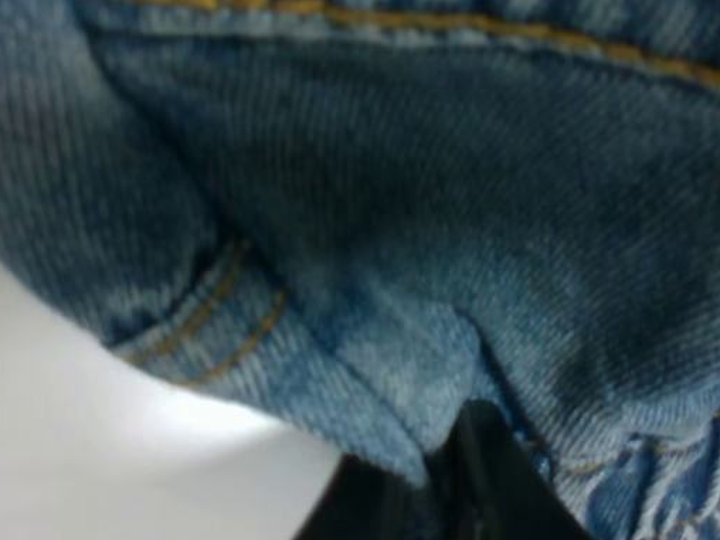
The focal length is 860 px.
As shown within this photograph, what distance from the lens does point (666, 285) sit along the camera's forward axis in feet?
0.32

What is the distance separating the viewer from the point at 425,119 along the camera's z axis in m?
0.09

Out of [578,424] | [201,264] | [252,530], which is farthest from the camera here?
[252,530]

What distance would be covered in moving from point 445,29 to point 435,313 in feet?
0.10

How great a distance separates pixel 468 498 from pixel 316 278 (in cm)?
3.5

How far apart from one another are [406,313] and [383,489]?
0.02 meters

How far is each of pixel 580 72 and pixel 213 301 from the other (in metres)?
0.04

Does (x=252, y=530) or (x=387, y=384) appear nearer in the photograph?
(x=387, y=384)

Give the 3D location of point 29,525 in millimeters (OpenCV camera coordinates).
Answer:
(-42, 32, 114)

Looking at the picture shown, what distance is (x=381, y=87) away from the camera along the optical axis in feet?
0.28

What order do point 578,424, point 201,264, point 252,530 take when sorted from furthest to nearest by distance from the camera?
point 252,530
point 578,424
point 201,264

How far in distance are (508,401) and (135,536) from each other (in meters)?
0.06

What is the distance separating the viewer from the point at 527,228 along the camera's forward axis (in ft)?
0.30

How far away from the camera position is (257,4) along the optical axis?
0.08m

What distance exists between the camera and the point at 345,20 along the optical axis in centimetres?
8.1

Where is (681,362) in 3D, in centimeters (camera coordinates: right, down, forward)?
(3.8, 1.1, 10.1)

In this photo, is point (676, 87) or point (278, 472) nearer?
point (676, 87)

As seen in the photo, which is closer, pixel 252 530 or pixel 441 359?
pixel 441 359

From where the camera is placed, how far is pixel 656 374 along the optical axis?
10.2 centimetres

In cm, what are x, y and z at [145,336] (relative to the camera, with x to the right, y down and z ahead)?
(-2.1, 0.7, 8.7)

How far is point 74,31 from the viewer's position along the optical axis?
7.6 centimetres

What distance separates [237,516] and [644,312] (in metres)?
0.06

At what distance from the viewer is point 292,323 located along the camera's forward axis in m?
0.09
